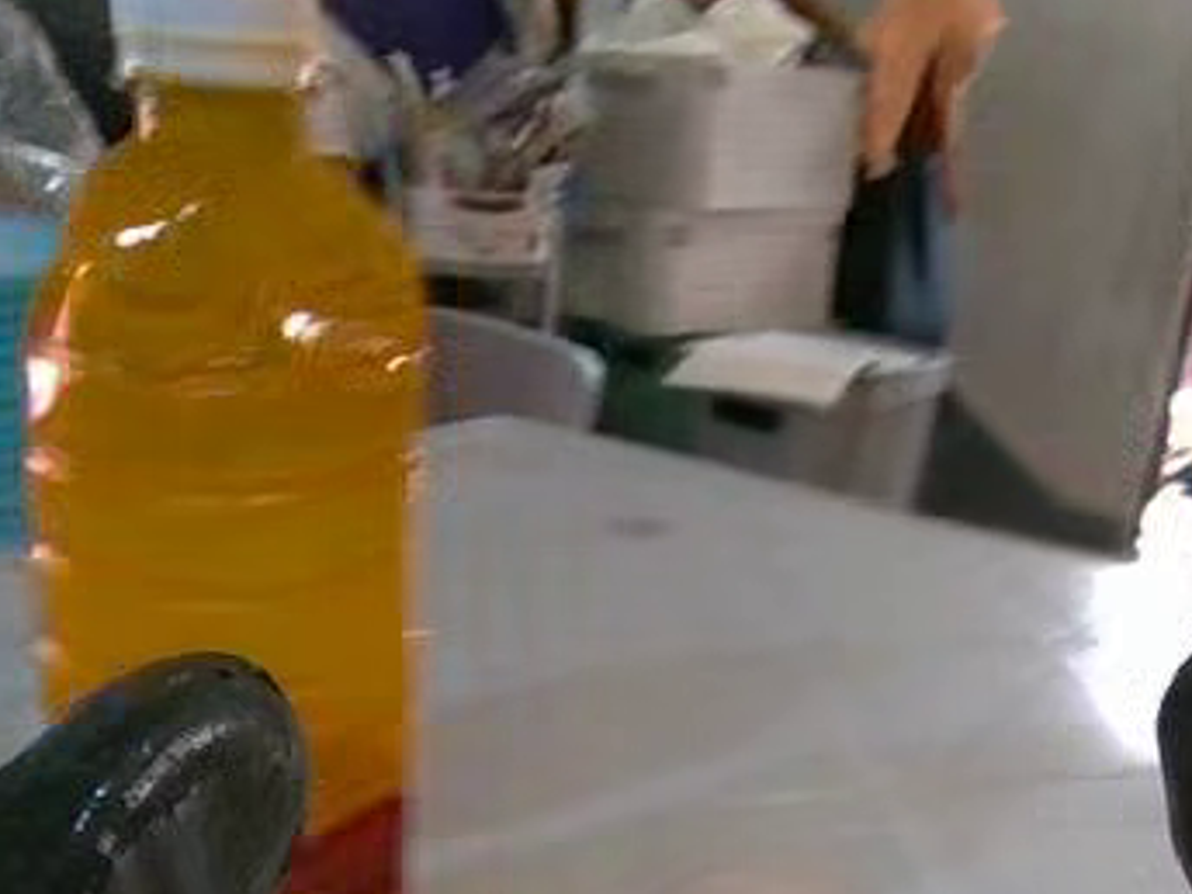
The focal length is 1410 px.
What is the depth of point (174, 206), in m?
0.207
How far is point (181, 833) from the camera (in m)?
0.079
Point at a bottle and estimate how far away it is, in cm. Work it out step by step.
Position in the image: (226, 323)
Endpoints: (36, 520), (407, 535)
Apparent span = sqrt((407 - 36)^2 + (535 - 520)^2) = 371 px
Real span ≈ 5.8 cm
Depth = focal length * real span / apparent span = 1410 * 5.8 / 371 = 22.0 cm
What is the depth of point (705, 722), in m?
0.455
